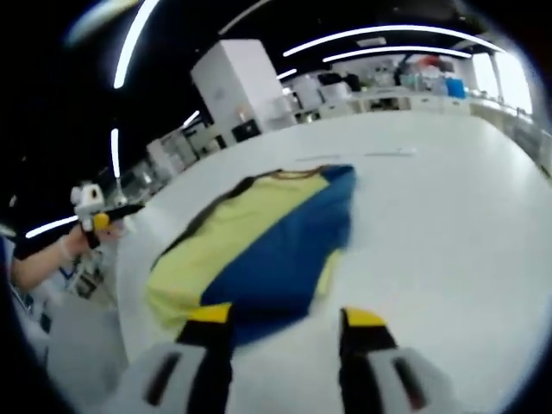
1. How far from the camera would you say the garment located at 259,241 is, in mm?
194
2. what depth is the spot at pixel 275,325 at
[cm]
14.7
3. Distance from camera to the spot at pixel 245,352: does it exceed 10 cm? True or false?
true
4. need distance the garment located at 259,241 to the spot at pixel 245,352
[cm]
11.6
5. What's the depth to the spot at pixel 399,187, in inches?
8.6
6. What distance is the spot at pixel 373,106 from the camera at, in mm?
3386
